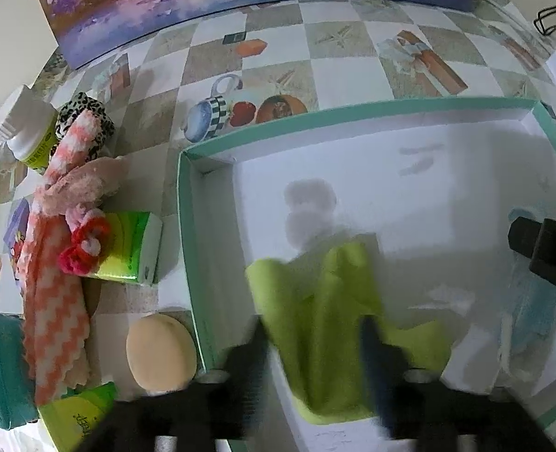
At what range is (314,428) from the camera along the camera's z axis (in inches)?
5.20

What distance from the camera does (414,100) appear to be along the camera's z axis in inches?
6.34

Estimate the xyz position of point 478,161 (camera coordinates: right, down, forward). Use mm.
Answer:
(144, -51, 169)

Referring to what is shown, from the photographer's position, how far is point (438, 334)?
0.123 m

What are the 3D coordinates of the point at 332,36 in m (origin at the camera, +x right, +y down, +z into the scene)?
(0.046, -0.188, 0.232)

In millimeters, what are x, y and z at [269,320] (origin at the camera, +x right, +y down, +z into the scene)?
(-4, 38, 111)

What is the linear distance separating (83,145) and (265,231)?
0.147m

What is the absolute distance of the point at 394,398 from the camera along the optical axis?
0.065 m

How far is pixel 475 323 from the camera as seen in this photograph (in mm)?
135

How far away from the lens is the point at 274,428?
0.443ft

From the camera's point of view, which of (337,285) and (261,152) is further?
(261,152)

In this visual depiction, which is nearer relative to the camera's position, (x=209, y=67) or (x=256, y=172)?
(x=256, y=172)

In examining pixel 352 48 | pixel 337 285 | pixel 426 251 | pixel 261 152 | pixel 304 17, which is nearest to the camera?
pixel 337 285

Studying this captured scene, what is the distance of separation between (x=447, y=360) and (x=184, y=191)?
177mm

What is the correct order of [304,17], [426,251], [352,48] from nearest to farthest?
1. [426,251]
2. [352,48]
3. [304,17]

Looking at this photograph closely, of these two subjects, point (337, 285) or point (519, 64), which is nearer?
point (337, 285)

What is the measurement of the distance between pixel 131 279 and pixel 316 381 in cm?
12.4

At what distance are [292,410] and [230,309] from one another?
0.069m

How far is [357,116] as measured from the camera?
17.1 cm

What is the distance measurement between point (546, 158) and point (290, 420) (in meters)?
0.287

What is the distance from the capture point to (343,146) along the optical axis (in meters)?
0.185

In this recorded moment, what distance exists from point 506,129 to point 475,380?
0.658 ft

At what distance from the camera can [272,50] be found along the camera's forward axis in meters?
0.234
